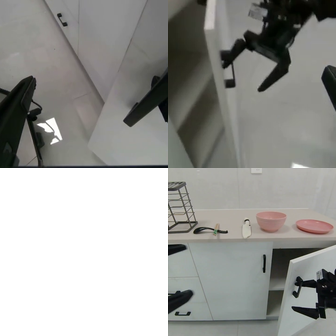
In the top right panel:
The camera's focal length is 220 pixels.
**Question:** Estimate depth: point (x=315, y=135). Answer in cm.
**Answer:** 114.4 centimeters

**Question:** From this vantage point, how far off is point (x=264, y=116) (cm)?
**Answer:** 120.6 centimeters

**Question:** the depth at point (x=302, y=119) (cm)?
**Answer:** 120.8 centimeters

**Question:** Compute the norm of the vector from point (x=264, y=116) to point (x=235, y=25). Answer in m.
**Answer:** 1.084 meters

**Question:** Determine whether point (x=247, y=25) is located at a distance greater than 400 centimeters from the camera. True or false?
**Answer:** False

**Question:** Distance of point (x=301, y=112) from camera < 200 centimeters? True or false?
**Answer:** True

